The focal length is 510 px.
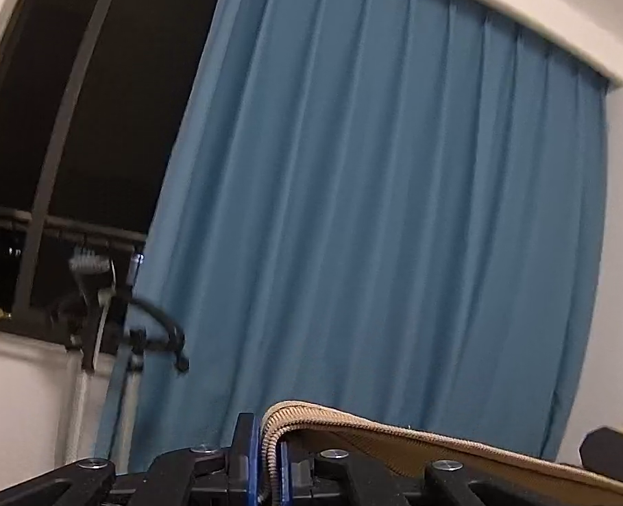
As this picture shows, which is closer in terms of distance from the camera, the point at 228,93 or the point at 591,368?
the point at 228,93

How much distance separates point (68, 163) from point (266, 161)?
63.6 centimetres

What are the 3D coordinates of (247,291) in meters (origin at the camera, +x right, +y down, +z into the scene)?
(-0.184, 0.111, 1.480)

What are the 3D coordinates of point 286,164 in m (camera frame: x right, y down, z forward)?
(-0.070, -0.262, 1.499)

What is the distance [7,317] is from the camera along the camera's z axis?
139.7 cm

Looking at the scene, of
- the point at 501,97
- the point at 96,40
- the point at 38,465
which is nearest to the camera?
the point at 38,465

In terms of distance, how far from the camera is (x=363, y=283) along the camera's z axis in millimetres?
1579

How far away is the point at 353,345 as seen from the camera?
1565 millimetres

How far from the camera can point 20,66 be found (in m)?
1.481

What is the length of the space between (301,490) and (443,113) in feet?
5.647

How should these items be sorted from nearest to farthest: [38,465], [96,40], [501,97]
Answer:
1. [38,465]
2. [96,40]
3. [501,97]

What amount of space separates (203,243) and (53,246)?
1.645 feet

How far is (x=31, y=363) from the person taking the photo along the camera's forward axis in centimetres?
133.3

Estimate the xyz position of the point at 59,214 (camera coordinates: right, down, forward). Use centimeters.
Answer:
(-78.5, -13.6, 148.0)

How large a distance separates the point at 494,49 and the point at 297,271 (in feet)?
3.761

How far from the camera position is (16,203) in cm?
146.2

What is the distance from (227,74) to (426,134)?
675 mm

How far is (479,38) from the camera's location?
175.7 cm

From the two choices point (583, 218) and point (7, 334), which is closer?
point (7, 334)

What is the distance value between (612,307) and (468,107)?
0.938 metres

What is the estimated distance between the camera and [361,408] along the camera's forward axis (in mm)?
1568

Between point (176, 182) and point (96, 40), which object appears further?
point (96, 40)

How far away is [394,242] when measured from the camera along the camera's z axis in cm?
162.6
